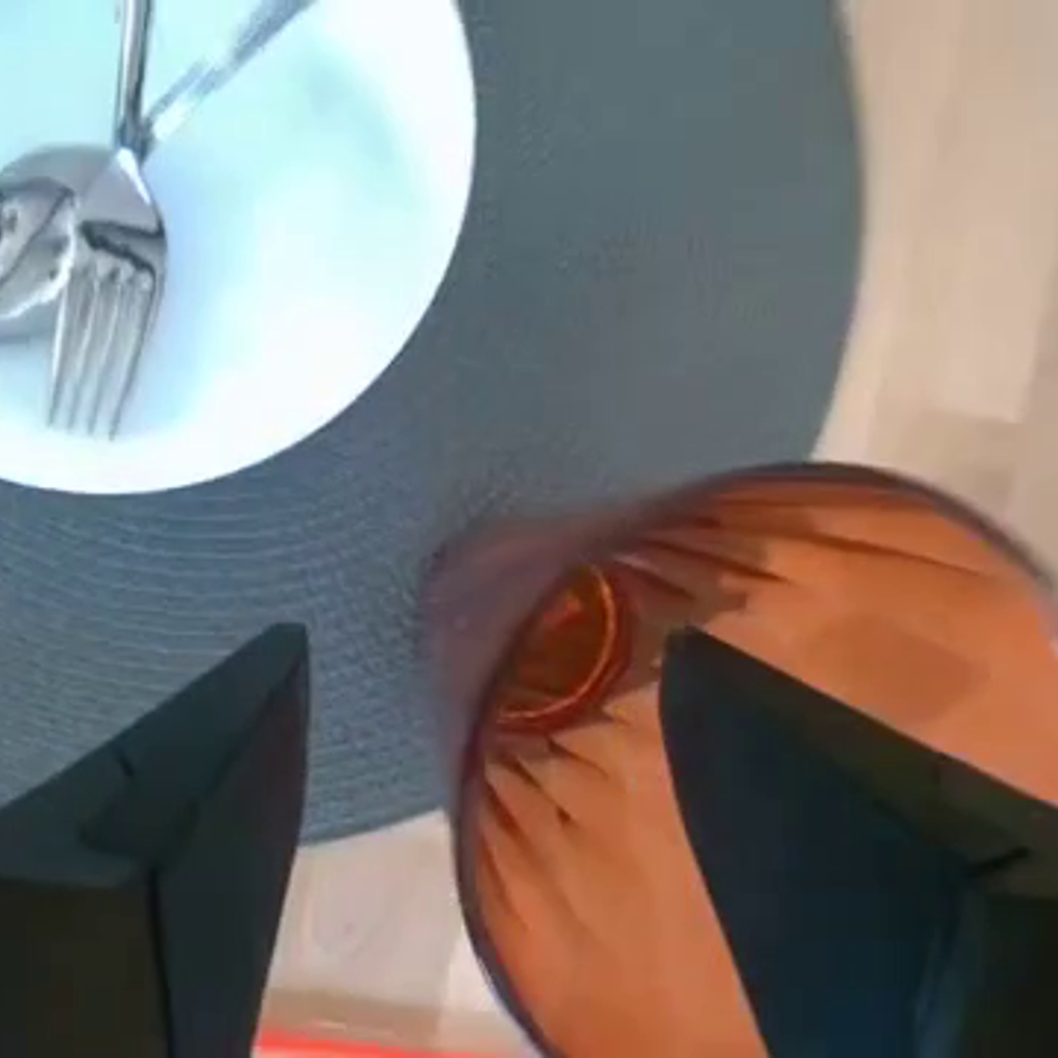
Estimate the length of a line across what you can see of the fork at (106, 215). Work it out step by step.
Actual span ≈ 2.4 cm
Endpoints: (73, 211), (163, 224)
Span in pixels = sqrt((163 - 73)^2 + (224 - 211)^2) = 91 px
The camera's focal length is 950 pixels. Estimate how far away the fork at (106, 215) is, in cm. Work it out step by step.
Distance from the camera = focal length * actual span / span in pixels = 950 * 2.4 / 91 = 25.1 cm
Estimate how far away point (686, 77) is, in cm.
27.2
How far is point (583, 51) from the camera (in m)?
0.270
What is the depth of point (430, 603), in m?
0.269
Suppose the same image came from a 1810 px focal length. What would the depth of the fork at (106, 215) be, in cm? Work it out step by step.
Distance from the camera = focal length * actual span / span in pixels = 1810 * 2.4 / 91 = 47.7 cm
